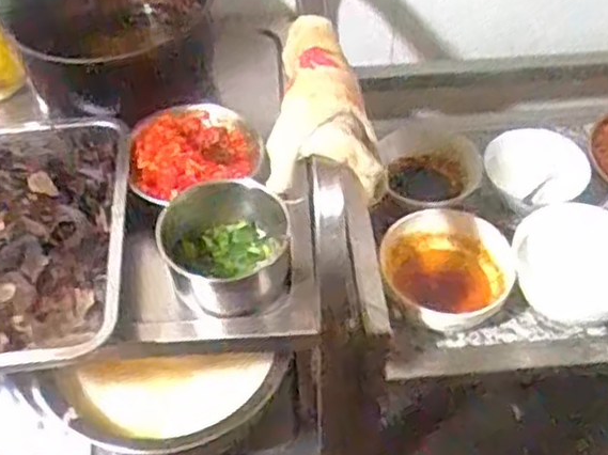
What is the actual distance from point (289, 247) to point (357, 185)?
0.094 metres

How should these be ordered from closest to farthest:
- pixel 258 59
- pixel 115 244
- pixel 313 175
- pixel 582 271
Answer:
1. pixel 313 175
2. pixel 115 244
3. pixel 582 271
4. pixel 258 59

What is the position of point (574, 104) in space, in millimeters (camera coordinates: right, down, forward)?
(402, -183, 1161)

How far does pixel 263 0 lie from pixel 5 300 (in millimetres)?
521

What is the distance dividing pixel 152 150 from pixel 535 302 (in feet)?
1.479

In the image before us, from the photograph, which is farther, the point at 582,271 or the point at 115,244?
the point at 582,271

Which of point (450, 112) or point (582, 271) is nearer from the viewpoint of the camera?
point (582, 271)

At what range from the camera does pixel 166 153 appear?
0.801 metres

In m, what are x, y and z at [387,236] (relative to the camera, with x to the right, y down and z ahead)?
(0.096, 0.010, 0.897)

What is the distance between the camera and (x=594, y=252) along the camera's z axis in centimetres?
86.0

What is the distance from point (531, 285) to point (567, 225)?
0.078 m

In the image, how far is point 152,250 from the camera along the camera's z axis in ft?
2.361

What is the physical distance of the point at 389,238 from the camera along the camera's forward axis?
90.0 centimetres

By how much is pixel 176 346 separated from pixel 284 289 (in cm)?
11.3

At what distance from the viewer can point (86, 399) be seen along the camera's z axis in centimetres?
87.0

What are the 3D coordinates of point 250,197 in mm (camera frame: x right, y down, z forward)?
(-53, -30, 781)

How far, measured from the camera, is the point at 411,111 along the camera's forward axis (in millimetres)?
1124

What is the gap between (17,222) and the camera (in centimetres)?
75.4

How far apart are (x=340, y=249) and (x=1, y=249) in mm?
320

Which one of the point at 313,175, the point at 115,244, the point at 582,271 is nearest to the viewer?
the point at 313,175

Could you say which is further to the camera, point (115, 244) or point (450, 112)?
point (450, 112)

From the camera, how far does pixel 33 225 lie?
756mm

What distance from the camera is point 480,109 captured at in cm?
114.8
